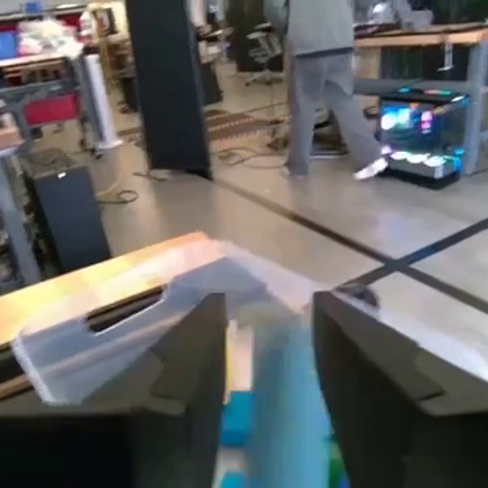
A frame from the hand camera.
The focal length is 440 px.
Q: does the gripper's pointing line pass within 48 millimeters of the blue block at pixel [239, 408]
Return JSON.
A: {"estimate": false}
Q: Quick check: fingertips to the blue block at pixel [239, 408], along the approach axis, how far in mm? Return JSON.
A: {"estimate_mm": 98}
